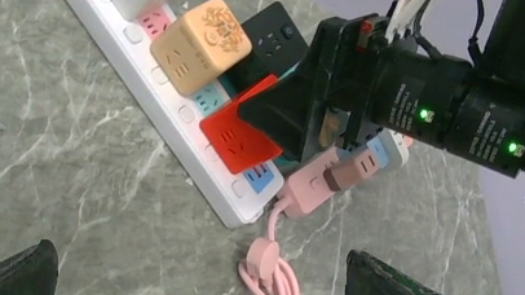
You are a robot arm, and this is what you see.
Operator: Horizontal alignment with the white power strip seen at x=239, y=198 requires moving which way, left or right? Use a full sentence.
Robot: The lateral correction needed for the white power strip seen at x=239, y=198 is to the right.
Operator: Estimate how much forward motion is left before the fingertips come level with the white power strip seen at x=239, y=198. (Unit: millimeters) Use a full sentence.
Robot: To be level with the white power strip seen at x=239, y=198, the gripper must still advance 221 millimeters.
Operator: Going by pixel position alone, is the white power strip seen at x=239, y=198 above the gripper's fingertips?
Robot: Yes.
